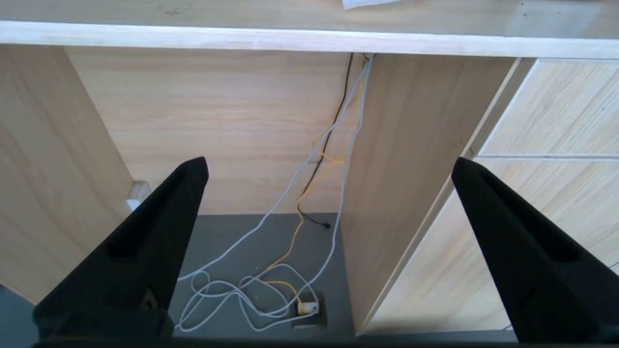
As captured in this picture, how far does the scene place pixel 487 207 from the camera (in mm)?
104

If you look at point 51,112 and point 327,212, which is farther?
point 327,212

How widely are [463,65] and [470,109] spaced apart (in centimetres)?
6.2

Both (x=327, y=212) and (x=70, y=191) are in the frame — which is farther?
(x=327, y=212)

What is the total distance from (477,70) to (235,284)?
98.6 cm

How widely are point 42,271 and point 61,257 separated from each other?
5.3 cm

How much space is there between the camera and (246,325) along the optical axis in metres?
1.038

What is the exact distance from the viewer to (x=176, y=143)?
997 millimetres

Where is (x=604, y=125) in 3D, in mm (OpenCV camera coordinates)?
(306, -60, 348)

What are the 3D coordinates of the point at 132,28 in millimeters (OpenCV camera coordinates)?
(-130, -110, 233)

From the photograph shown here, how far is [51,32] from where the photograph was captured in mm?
232

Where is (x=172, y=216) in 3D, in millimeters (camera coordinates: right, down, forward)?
(-42, 11, 98)

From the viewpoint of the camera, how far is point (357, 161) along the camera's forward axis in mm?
972

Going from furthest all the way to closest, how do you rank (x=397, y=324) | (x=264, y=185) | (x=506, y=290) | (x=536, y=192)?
1. (x=264, y=185)
2. (x=397, y=324)
3. (x=536, y=192)
4. (x=506, y=290)

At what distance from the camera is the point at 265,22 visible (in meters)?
0.252

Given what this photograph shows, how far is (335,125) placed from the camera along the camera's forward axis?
0.953 m

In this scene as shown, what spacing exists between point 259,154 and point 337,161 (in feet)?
0.826

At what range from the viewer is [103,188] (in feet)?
2.995

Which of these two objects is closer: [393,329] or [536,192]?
[536,192]

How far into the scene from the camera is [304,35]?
0.244 metres

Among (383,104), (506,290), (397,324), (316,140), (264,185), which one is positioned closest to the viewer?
(506,290)

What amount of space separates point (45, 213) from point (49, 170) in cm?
9.4

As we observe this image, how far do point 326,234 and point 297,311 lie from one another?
0.974ft
